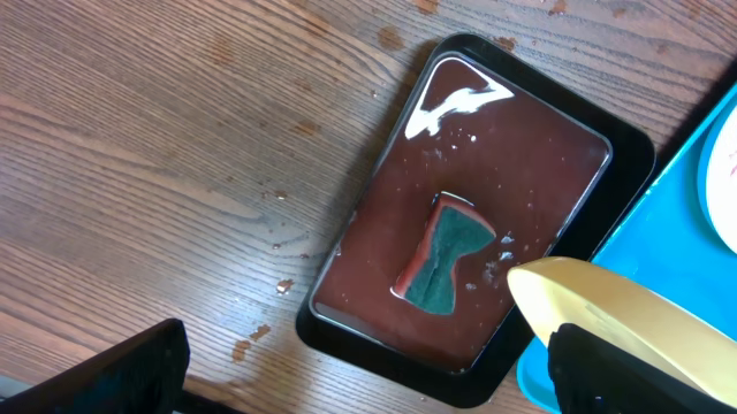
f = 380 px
Left or right of the claw is the black tray at (464, 390)? Tell me briefly.
Confirmed: right.

The black tray at (464, 390) — how far ahead of the fingertips along the approach axis in m? Tell me briefly.
The black tray at (464, 390): 0.168 metres.

Estimate how far the sponge at (458, 234) sits to the left or right of the gripper tips. Measure in m. Tell me briefly.
Around 0.073 metres right.

Am I supposed to move up or down in my camera frame to point at the black tray at (464, 390)? Tell me briefly.
The answer is down.

How far forward along the tool axis does the sponge at (458, 234) sit relative to the gripper's fingertips in m? Tell me briefly.
0.196 metres from the fingertips.

